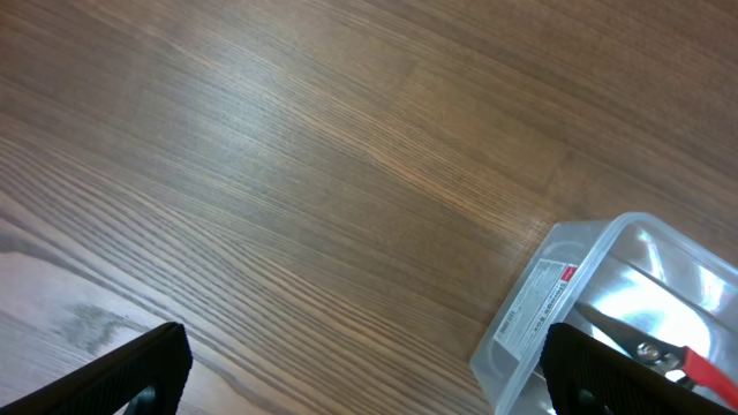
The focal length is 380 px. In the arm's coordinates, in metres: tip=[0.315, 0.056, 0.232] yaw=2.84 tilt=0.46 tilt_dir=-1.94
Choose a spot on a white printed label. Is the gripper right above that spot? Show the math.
White printed label: at (544, 287)
Where the gripper would land: (358, 246)
Error right in the image ≈ 0.142 m
Error up in the image ≈ -0.024 m
Image right, in the arm's axes = (cos(yaw), sin(yaw)) = (cos(2.84), sin(2.84)) = (-0.955, 0.297)
Image up, in the arm's axes = (-sin(yaw), cos(yaw)) = (-0.297, -0.955)
Move = error right × image right + error up × image up = 0.142 × (-0.955, 0.297) + (-0.024) × (-0.297, -0.955) = (-0.128, 0.065) m
Target = tip + move = (0.315, 0.056) + (-0.128, 0.065) = (0.187, 0.121) m
Distance to move = √((-0.128)² + 0.065²) = 0.144 m
Lined up (within 0.02 m)? 0.144 ≥ 0.02, so no
